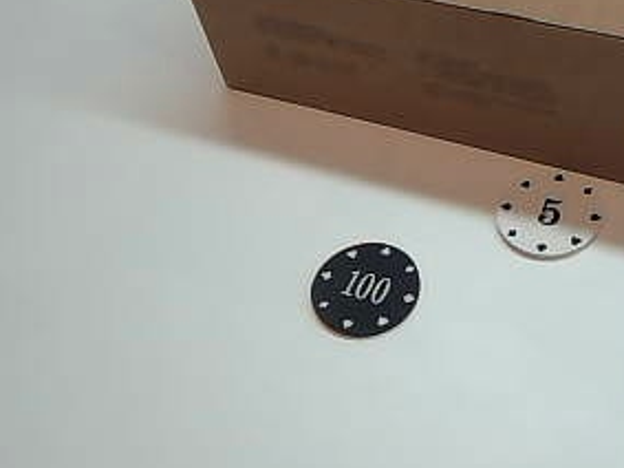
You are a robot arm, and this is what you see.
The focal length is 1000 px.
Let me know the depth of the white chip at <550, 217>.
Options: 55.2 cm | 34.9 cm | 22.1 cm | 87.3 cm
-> 34.9 cm
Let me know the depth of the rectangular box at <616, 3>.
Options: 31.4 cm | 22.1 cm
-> 31.4 cm
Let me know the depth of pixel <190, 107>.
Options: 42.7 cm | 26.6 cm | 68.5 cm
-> 42.7 cm
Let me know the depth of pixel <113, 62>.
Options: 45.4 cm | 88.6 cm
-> 45.4 cm
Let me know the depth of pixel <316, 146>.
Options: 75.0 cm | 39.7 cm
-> 39.7 cm
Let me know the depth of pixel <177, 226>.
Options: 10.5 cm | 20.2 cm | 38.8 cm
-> 38.8 cm
